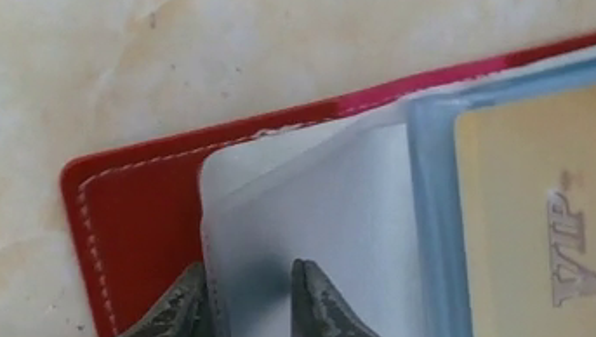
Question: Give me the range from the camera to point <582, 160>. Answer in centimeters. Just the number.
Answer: 18.3

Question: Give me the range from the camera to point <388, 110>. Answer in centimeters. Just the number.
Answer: 16.8

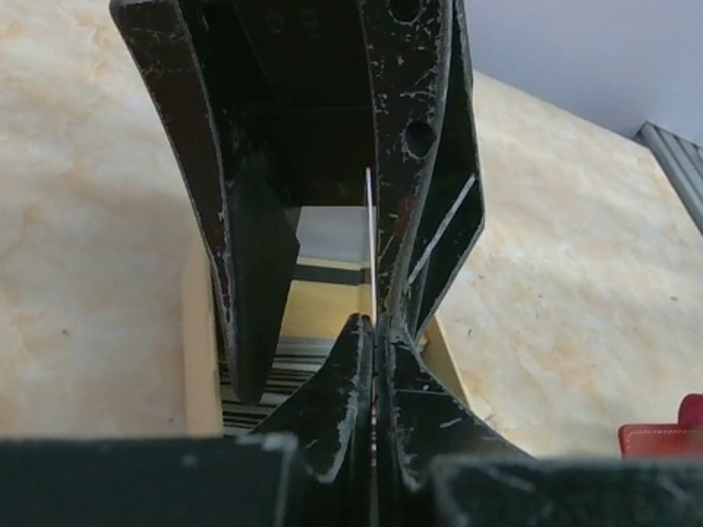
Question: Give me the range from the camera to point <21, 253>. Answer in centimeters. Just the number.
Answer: 26.6

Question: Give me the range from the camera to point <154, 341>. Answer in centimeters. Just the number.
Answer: 26.2

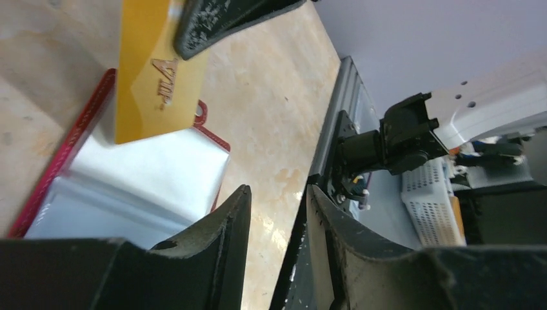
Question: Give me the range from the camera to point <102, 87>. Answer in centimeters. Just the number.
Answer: 17.1

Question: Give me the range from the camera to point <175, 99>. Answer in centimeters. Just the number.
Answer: 16.3

